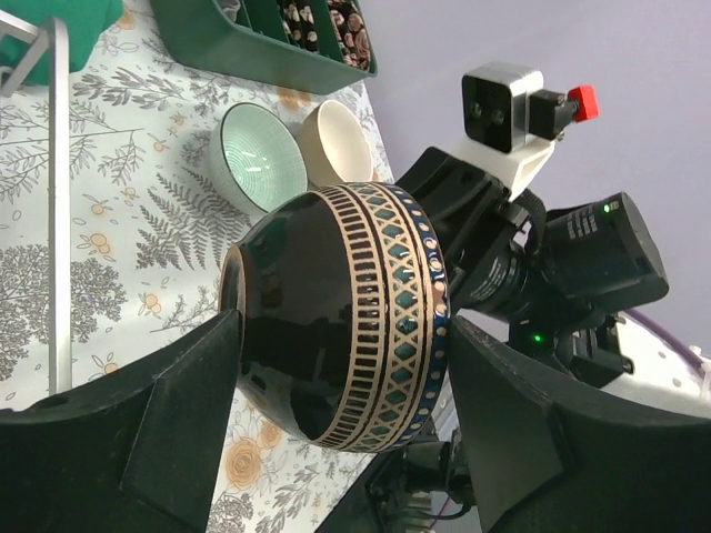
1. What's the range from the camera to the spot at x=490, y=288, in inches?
10.5 inches
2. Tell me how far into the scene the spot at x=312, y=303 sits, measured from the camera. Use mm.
136 millimeters
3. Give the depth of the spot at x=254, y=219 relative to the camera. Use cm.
46.3 centimeters
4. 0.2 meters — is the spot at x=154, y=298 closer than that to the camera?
no
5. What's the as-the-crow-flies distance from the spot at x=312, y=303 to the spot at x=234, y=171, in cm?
33.3 centimeters
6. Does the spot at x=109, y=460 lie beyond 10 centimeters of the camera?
no
